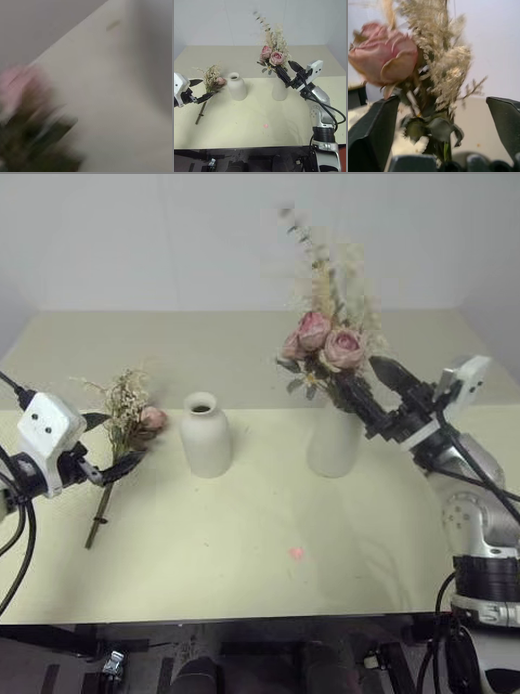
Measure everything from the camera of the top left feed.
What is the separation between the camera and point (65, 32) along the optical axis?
34.7 cm

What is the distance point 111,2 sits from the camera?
356mm

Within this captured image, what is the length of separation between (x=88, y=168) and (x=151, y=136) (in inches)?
1.96

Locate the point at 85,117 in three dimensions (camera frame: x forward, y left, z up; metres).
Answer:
(0.271, 0.000, -0.025)

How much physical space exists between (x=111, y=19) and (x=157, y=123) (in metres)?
0.13

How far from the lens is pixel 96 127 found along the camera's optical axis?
26.2 centimetres

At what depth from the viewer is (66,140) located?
0.861ft

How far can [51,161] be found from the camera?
0.729ft

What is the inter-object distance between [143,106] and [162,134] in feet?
0.09

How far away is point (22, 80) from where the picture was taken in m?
0.24

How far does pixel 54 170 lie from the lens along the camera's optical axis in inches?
8.68

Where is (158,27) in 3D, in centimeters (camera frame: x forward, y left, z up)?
(18.1, -3.7, 3.0)

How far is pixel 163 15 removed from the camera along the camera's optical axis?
17.5 cm

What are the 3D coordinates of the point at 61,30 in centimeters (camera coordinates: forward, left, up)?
(35.2, 2.5, 5.6)

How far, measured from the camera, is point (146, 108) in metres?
0.26
